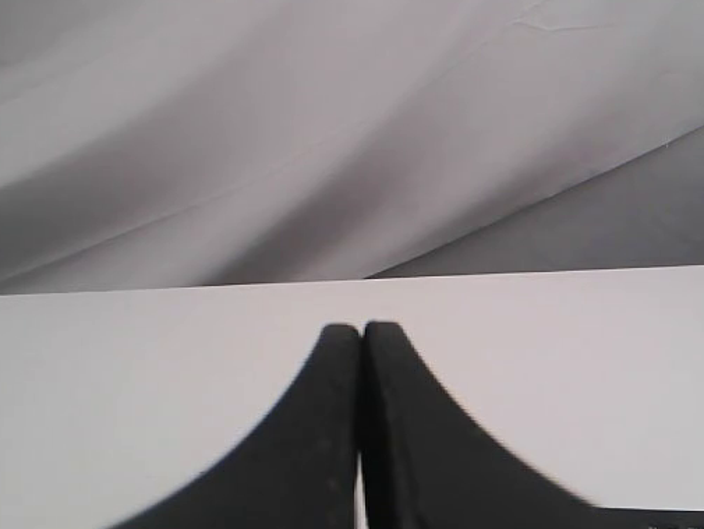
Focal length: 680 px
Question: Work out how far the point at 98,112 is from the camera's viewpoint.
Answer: In camera coordinates, the point at 98,112 has a depth of 69.5 centimetres.

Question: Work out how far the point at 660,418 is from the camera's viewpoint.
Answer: In camera coordinates, the point at 660,418 has a depth of 37.3 centimetres.

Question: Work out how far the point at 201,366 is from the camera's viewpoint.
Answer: In camera coordinates, the point at 201,366 has a depth of 48.6 centimetres.

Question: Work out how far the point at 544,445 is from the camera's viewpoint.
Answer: In camera coordinates, the point at 544,445 has a depth of 36.6 centimetres.

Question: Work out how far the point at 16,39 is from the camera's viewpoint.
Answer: In camera coordinates, the point at 16,39 has a depth of 66.8 centimetres.

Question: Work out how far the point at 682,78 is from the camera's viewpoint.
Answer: In camera coordinates, the point at 682,78 has a depth of 64.3 centimetres.

